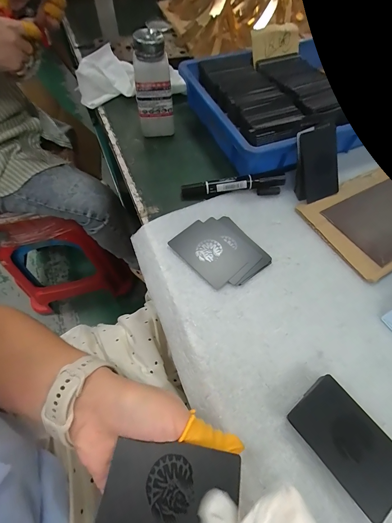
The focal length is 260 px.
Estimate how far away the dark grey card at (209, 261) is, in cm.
31.6
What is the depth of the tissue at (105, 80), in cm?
47.2
